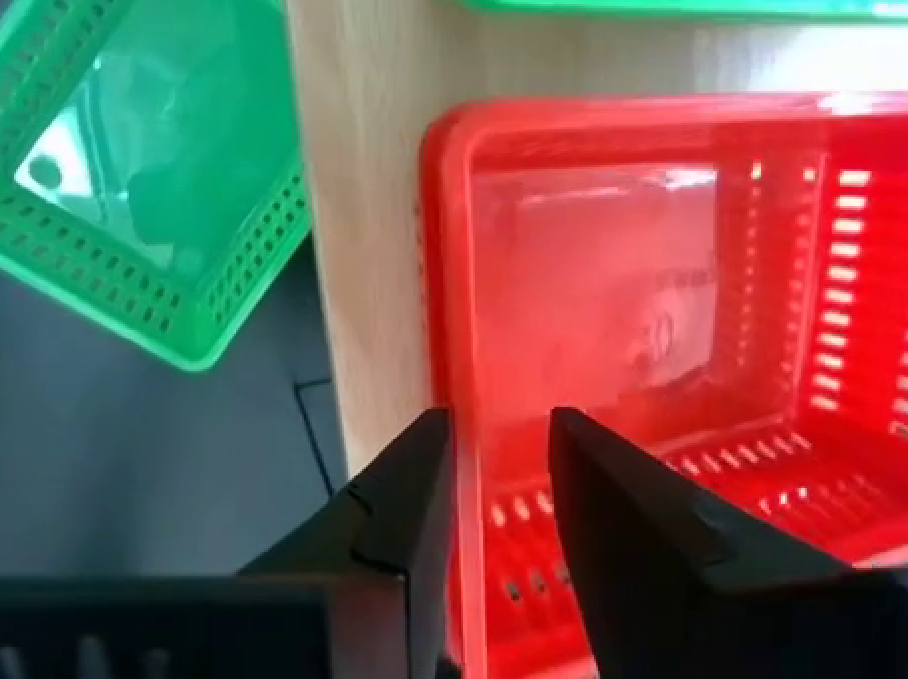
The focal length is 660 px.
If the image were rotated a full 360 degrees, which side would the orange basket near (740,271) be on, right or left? right
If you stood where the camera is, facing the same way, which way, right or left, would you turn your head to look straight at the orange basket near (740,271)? right
